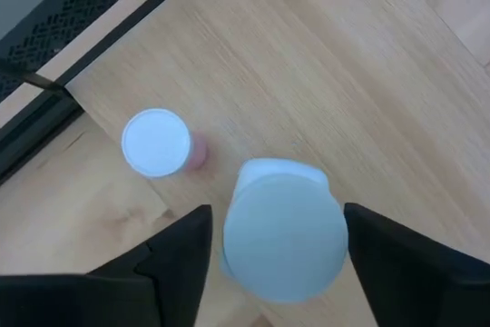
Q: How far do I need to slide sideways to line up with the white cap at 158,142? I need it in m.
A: Left 0.045m
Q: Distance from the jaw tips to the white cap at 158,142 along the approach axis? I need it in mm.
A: Around 10mm
